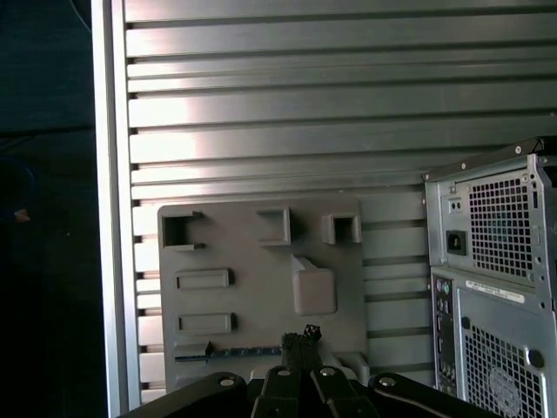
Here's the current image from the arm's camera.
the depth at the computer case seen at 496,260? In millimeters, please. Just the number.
285
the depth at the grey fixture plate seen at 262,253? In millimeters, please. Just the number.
371
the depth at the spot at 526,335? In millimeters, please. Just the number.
232
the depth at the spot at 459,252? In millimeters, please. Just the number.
333
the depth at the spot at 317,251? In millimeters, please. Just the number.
373
